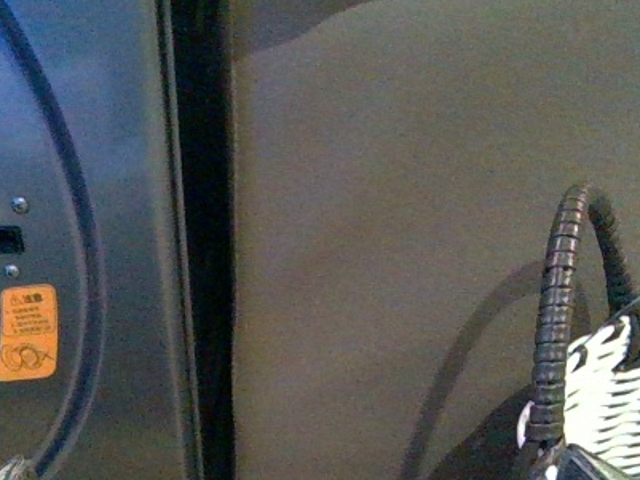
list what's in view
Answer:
A metallic panel with screws, an orange label and a dark curved tube-like strip, a plain grey-brown surface, and a white woven item with a dark wrapped handle.
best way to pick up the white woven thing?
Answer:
Grip the top of its arched handle
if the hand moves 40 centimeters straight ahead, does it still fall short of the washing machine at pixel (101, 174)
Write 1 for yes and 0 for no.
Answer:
0
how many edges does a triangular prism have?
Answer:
9 edges
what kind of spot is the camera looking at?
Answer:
It's facing a plain grey-brown upright surface next to a metallic grey panel, with a dark gap between them.
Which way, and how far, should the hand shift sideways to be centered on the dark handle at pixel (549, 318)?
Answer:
Estimate: 10.5 centimeters right.
